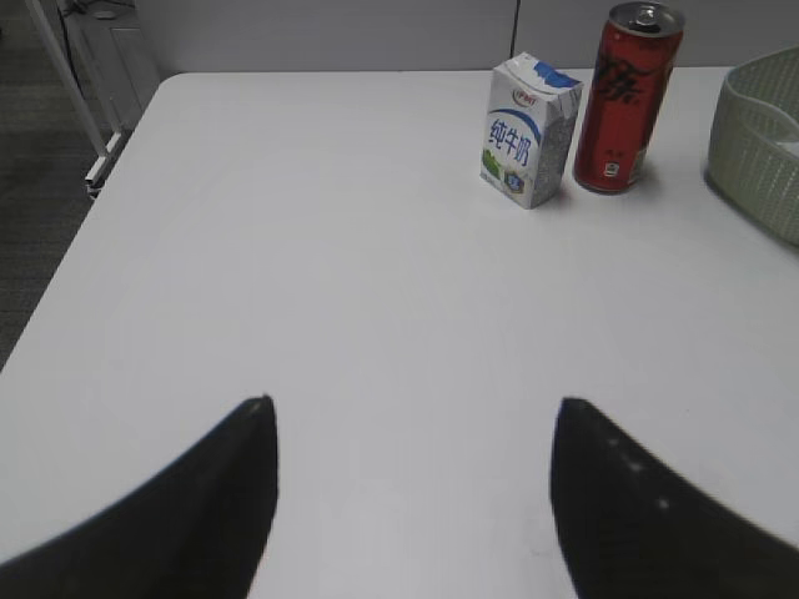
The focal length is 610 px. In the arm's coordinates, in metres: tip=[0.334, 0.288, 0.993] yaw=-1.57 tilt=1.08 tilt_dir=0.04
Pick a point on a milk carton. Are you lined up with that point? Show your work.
Milk carton: pixel (533, 102)
Going straight down, the gripper lands: below the image
Error right in the image ≈ 0.081 m
Error up in the image ≈ 0.331 m
Image right, in the arm's axes = (cos(yaw), sin(yaw)) = (cos(-1.57), sin(-1.57)) = (0.001, -1.000)
Image up, in the arm's axes = (-sin(yaw), cos(yaw)) = (1.000, 0.001)
Move = error right × image right + error up × image up = 0.081 × (0.001, -1.000) + 0.331 × (1.000, 0.001) = (0.331, -0.081) m
New position = tip + move = (0.334, 0.288) + (0.331, -0.081) = (0.665, 0.207) m
Length of the move = √(0.331² + (-0.081)²) = 0.341 m
Lined up (within 0.02 m)? 0.341 ≥ 0.02, so no
